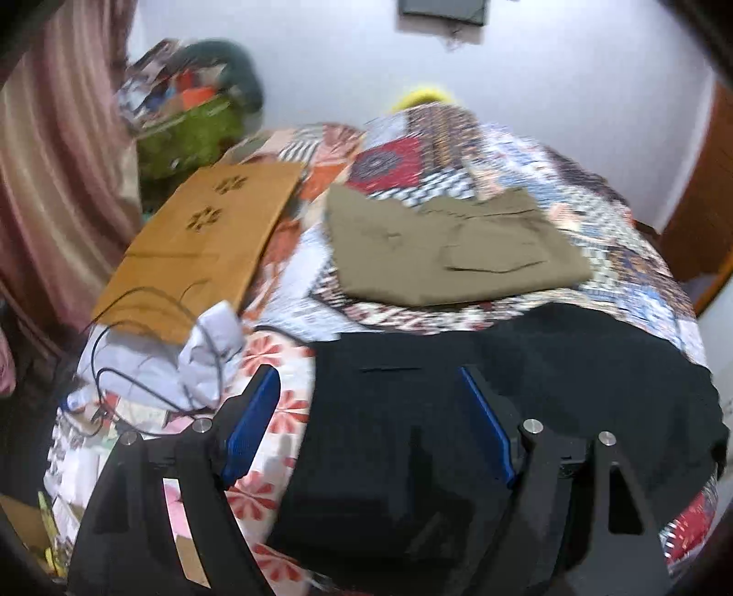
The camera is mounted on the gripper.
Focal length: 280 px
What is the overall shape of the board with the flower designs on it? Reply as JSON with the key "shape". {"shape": "rectangular"}
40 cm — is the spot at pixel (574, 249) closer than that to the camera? Yes.
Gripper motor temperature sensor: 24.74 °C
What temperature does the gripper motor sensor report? The gripper motor sensor reports 24.74 °C.
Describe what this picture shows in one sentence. A two-fingered gripper is held over a bed with a patterned cover, where folded clothes lie next to a board, a cable and other clutter.
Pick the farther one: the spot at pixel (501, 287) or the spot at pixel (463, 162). The spot at pixel (463, 162).
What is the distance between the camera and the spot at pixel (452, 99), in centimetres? ~113.1 cm.
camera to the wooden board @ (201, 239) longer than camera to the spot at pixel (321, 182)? No.
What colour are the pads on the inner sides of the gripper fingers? The pads on the gripper fingers are blue.
